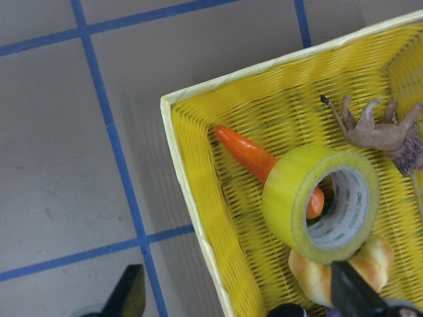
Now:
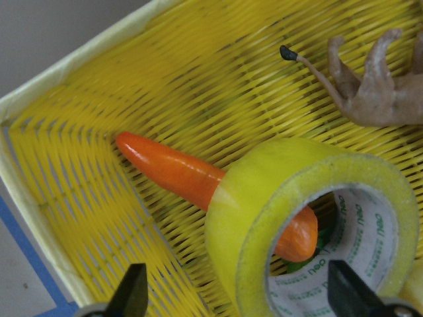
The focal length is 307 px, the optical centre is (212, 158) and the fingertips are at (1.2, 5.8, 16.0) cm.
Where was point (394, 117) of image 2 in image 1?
[372, 143]
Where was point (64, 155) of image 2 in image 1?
[190, 131]
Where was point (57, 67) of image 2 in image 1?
[216, 81]
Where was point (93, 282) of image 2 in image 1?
[200, 206]
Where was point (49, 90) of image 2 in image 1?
[204, 92]
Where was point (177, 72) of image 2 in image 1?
[258, 97]
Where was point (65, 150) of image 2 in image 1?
[190, 128]
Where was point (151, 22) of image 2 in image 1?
[267, 69]
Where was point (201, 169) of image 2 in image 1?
[264, 154]
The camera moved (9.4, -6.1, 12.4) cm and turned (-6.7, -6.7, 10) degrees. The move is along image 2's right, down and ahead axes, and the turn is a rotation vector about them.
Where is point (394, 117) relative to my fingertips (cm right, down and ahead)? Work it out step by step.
Match in image 1: (372, 143)
Lens distortion: small
Corrected for the turn = (372, 143) rotated by (6.7, 6.7, -10) degrees = (415, 71)
Shift in y = 71 - 117 = -46 px
Pixels from centre = 71 - 158 = -87 px
Depth = (focal length × move down - pixels from centre × move ahead) / shift = (307 × (-6.1) - (-87) × 12.4) / (-46) = (-1872.7 - (-1078.8)) / (-46) = -793.9 / (-46) = 17.3 cm
Right of the camera = (x - centre x) × depth / focal length = (394 - 212) × 17.3 / 307 = 10.3 cm
Down from the camera = (y - centre y) × depth / focal length = (117 - 158) × 17.3 / 307 = -2.3 cm
From the fingertips = (right, down, depth) - fingertips = (10.3, -2.3, 17.3) - (1.2, 5.8, 16.0) = (9.1, -8.1, 1.3) cm
Between the fingers? no
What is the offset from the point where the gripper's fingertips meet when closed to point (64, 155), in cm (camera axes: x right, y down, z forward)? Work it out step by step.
Match in image 1: (190, 131)
Lens distortion: small
Corrected for the turn = (190, 131) rotated by (6.7, 6.7, -10) degrees = (218, 96)
Shift in x = 218 - 64 = 154 px
Pixels from centre = 218 - 212 = 6 px
Depth = (focal length × move right - pixels from centre × move ahead) / shift = (307 × 9.4 - 6 × 12.4) / 154 = (2885.8 - 74.4) / 154 = 2811.4 / 154 = 18.3 cm
Right of the camera = (x - centre x) × depth / focal length = (64 - 212) × 18.3 / 307 = -8.8 cm
Down from the camera = (y - centre y) × depth / focal length = (155 - 158) × 18.3 / 307 = -0.2 cm
From the fingertips = (right, down, depth) - fingertips = (-8.8, -0.2, 18.3) - (1.2, 5.8, 16.0) = (-10.0, -6.0, 2.3) cm
Between the fingers? no
